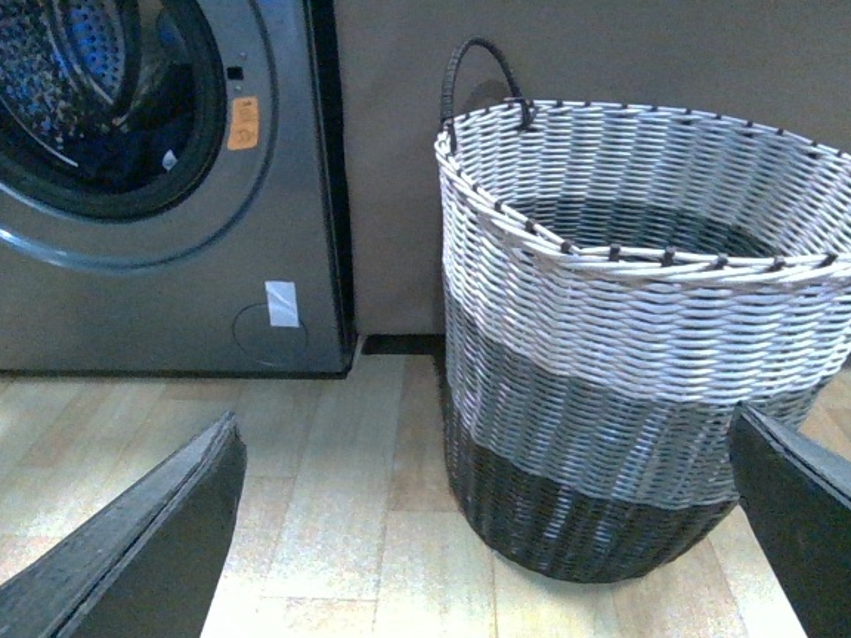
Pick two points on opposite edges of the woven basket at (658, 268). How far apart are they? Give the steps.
Actual span ~ 55.1 cm
Edges: (548, 575), (690, 112)
Span in the image = sqrt((690 - 548)**2 + (575 - 112)**2) = 484 px
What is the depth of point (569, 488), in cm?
56.4
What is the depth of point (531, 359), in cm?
50.5
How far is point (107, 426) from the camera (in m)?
0.866
